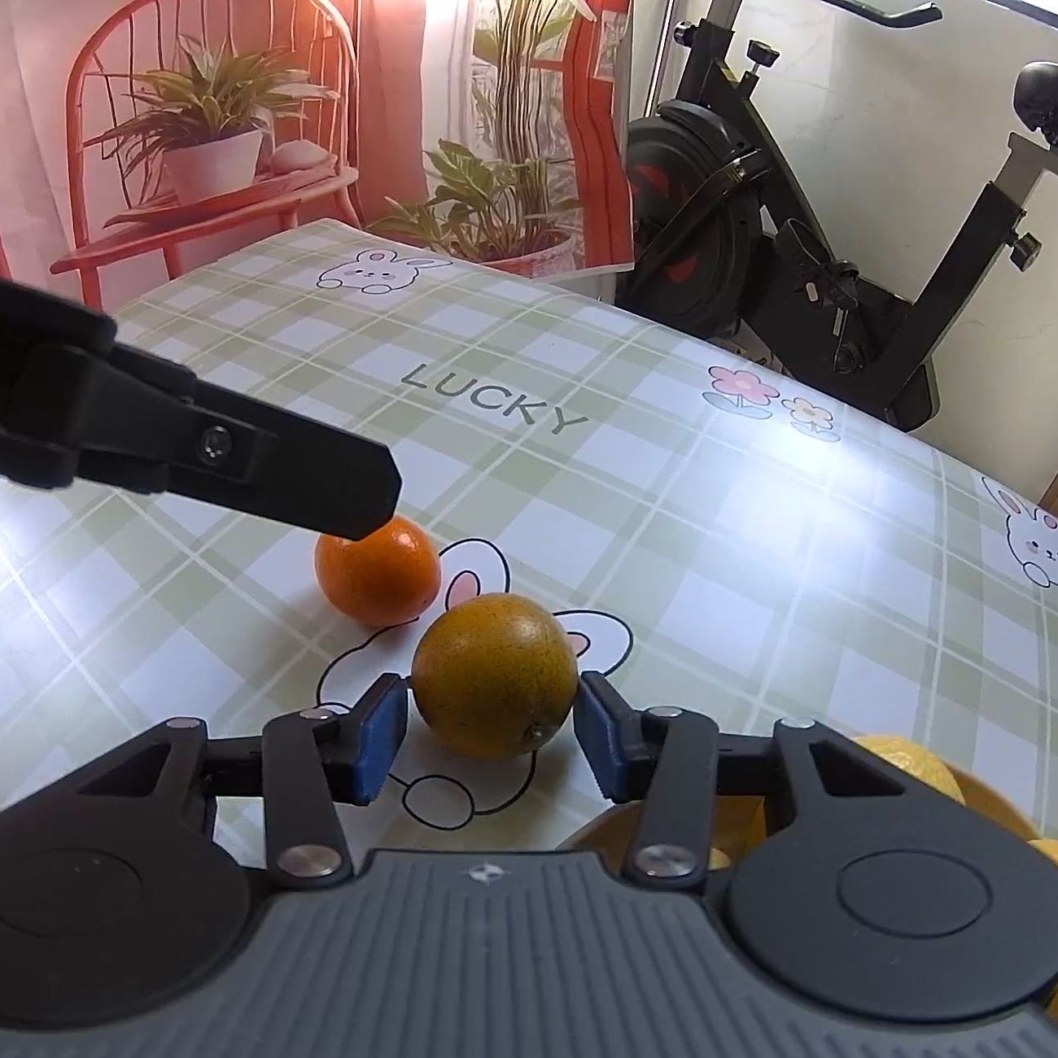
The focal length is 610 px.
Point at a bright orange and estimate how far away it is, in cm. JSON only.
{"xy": [378, 580], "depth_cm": 17.3}
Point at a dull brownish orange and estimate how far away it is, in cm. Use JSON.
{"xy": [495, 674], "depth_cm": 12.3}
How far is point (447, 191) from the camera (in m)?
0.857
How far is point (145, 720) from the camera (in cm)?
16.4
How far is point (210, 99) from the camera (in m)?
0.565
